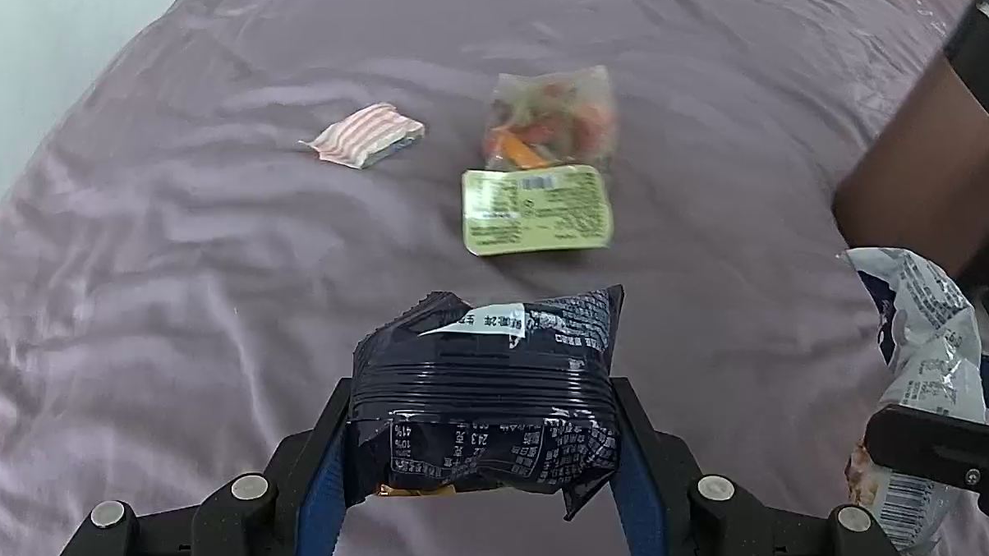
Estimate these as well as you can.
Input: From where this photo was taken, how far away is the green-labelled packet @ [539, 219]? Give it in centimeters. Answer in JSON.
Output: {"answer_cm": 23.3}
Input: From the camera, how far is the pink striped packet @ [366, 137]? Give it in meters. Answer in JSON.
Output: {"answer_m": 0.281}
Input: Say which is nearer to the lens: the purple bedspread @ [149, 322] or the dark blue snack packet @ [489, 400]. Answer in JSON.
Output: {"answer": "dark blue snack packet"}
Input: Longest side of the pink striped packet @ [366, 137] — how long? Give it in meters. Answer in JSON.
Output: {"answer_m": 0.057}
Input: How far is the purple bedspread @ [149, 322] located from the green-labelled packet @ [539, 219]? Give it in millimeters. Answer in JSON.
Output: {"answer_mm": 196}
